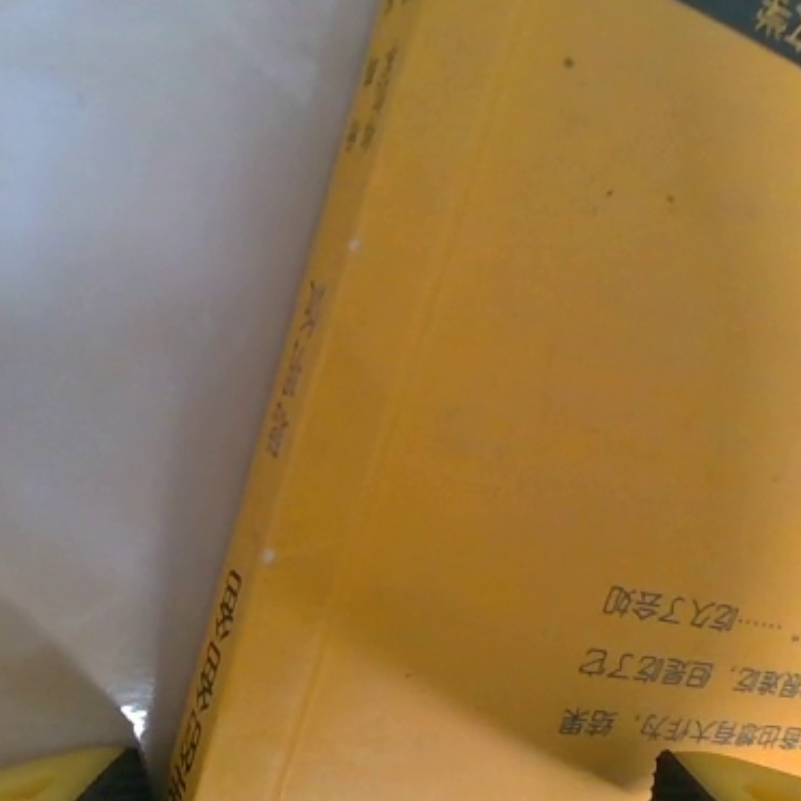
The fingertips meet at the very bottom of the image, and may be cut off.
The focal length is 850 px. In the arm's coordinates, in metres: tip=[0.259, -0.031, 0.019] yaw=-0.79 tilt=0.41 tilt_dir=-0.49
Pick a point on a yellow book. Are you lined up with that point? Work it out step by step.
Yellow book: pixel (676, 435)
Where the gripper would land: (398, 790)
Error right in the image ≈ 0.025 m
Error up in the image ≈ 0.041 m
Image right, in the arm's axes = (cos(yaw), sin(yaw)) = (cos(-0.79), sin(-0.79)) = (0.704, -0.710)
Image up, in the arm's axes = (-sin(yaw), cos(yaw)) = (0.710, 0.704)
Move = error right * image right + error up * image up = 0.025 * (0.704, -0.710) + 0.041 * (0.710, 0.704) = (0.047, 0.011) m
Goal = tip + move = (0.259, -0.031) + (0.047, 0.011) = (0.306, -0.020) m
Length of the move = sqrt(0.047^2 + 0.011^2) = 0.048 m
Lined up (within 0.02 m)? 0.048 >= 0.02, so no
